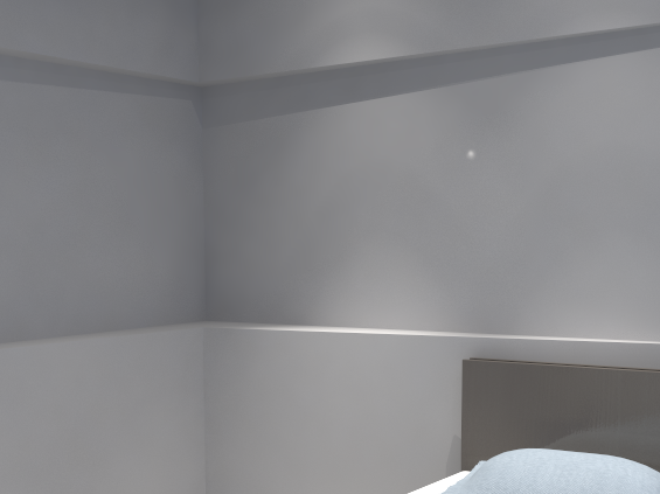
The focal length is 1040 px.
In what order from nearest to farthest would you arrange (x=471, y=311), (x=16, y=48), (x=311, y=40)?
(x=16, y=48)
(x=471, y=311)
(x=311, y=40)

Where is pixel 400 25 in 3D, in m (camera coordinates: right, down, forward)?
(0.28, -0.88, 4.15)

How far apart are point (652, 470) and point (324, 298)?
1681 millimetres

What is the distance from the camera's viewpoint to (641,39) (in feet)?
12.1

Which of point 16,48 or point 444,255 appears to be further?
point 444,255

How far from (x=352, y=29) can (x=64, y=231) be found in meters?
1.43

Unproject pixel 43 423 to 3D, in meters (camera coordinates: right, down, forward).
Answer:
(-1.07, 0.66, 3.82)

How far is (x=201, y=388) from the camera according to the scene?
177 inches

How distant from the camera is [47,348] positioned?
3838mm

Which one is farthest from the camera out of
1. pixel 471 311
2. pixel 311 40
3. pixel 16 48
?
pixel 311 40

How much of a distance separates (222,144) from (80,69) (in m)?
0.81

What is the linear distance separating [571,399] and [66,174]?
2.14m

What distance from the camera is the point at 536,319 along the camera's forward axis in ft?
12.9

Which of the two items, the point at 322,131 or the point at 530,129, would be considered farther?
the point at 322,131

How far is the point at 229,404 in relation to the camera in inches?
175

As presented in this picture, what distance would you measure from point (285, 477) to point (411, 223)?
118 centimetres

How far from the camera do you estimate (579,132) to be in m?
3.83

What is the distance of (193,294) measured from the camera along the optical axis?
4789 millimetres

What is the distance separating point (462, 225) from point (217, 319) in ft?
4.38

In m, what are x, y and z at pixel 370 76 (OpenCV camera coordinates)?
(0.17, -0.71, 4.33)

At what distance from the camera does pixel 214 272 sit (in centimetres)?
482

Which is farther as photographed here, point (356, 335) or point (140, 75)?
point (140, 75)

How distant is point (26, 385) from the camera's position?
3763mm
